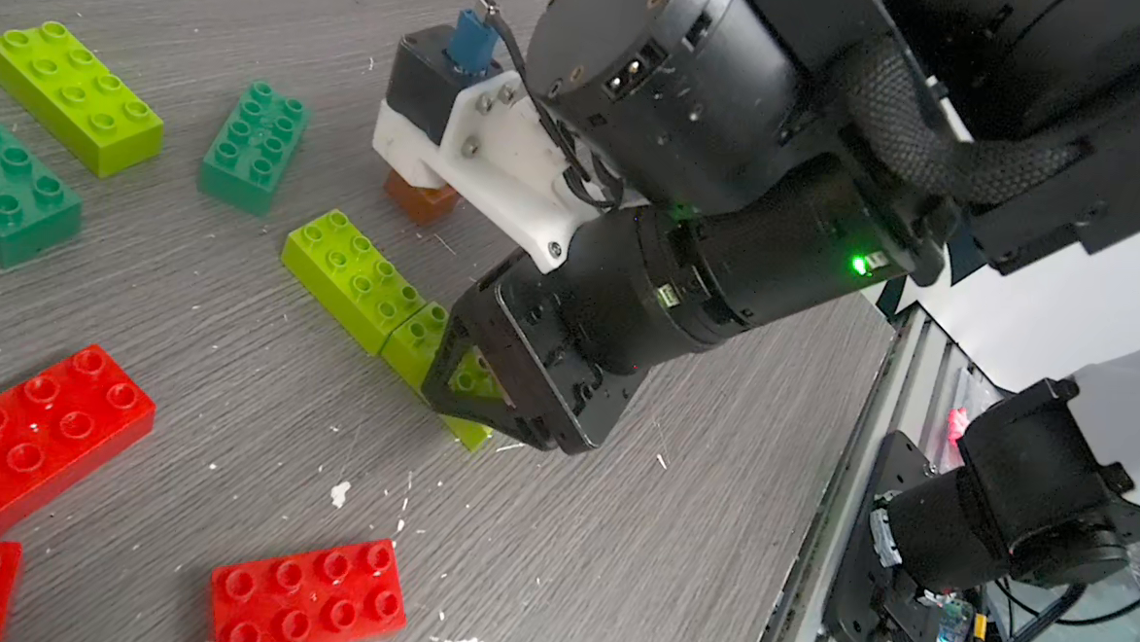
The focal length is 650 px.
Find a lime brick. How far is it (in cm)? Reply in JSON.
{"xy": [43, 66], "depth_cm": 28.1}
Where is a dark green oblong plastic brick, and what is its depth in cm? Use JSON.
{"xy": [257, 144], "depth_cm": 32.3}
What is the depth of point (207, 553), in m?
0.237
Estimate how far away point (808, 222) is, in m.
0.176
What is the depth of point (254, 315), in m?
0.294
